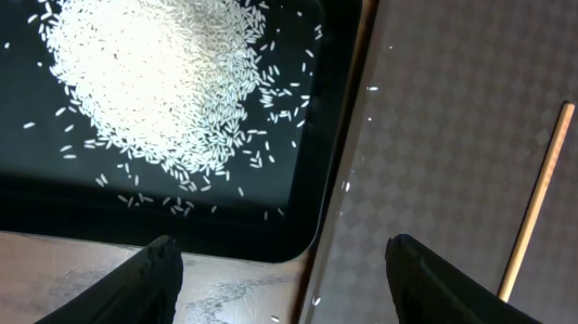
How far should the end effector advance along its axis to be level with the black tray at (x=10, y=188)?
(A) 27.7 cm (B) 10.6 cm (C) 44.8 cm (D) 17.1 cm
B
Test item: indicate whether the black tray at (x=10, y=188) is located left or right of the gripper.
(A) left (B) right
A
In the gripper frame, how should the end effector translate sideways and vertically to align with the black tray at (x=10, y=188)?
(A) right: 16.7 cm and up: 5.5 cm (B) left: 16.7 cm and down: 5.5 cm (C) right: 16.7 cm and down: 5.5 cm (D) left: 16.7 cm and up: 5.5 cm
B
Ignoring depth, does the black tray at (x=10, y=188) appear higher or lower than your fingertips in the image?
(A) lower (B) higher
B
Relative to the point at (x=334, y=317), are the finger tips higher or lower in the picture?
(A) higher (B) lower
A
